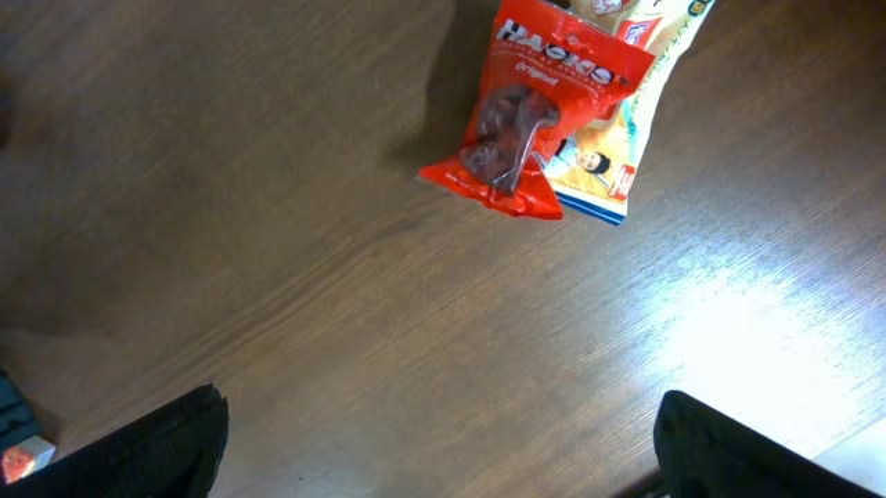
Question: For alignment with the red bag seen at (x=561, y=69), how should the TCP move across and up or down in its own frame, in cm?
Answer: Right by 8.2 centimetres, up by 5.5 centimetres.

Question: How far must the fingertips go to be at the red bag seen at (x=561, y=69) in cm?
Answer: About 27.7 centimetres.

